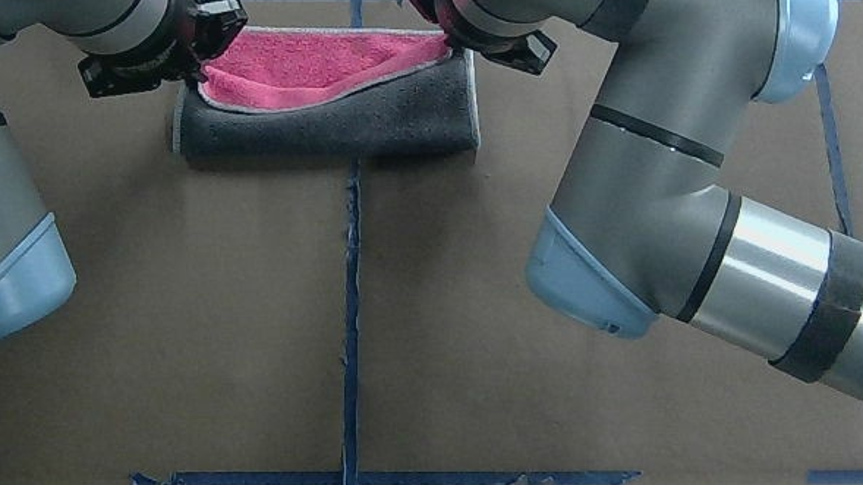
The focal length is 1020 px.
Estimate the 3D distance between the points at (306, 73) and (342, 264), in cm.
16.4
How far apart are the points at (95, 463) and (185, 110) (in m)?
0.28
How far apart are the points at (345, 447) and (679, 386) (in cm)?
26.0
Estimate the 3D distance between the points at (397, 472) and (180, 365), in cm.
18.3
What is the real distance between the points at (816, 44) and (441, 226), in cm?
36.7
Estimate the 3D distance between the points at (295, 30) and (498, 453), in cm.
38.3
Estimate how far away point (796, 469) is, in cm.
76.0
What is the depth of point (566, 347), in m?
0.79
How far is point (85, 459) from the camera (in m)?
0.76
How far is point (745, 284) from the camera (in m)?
0.52
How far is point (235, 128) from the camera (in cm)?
81.9
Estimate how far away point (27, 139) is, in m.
0.85
